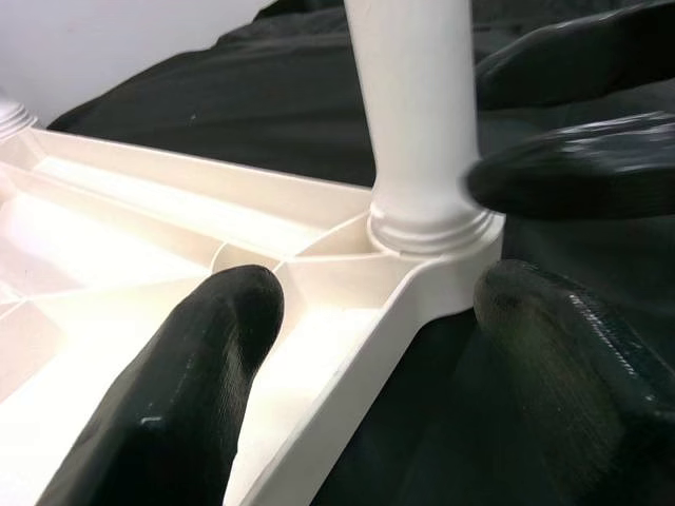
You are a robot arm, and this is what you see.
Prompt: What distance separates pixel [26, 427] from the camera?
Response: I'd estimate 198 millimeters.

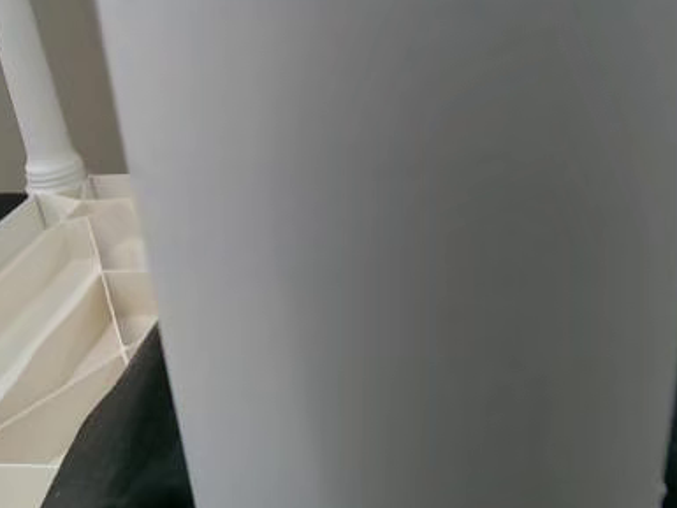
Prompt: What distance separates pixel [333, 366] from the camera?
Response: I'd estimate 56 millimeters.

